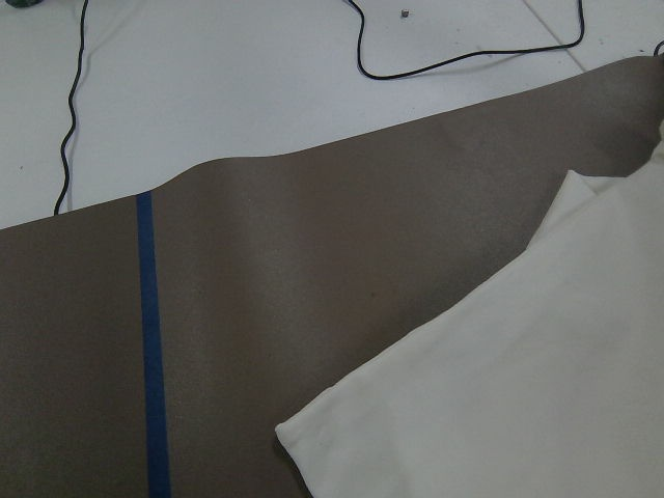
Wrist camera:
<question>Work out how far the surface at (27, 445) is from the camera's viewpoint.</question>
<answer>The camera is 23.5 cm from the surface at (27, 445).</answer>
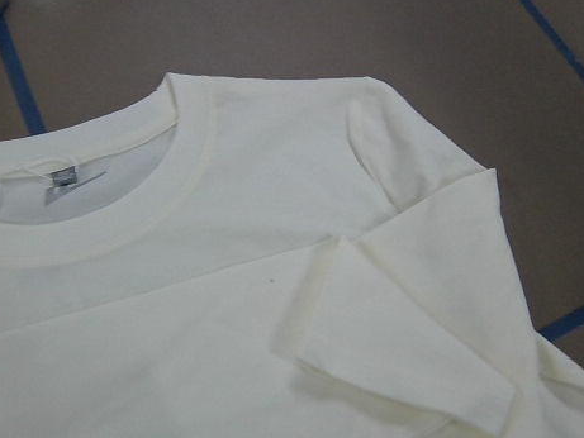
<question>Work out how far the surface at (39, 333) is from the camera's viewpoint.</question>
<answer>The camera is 31.9 cm from the surface at (39, 333).</answer>
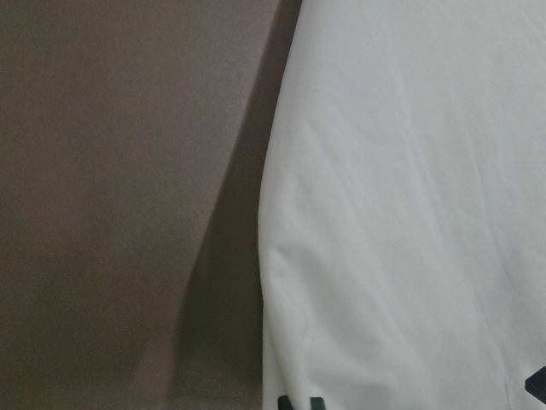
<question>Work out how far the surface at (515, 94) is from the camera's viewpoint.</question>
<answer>The camera is 33.2 cm from the surface at (515, 94).</answer>
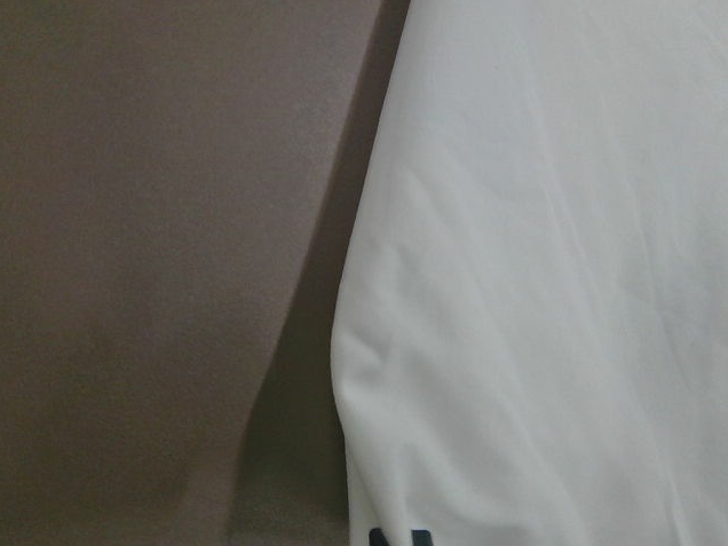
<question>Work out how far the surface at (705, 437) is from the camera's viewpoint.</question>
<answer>The camera is 30.3 cm from the surface at (705, 437).</answer>
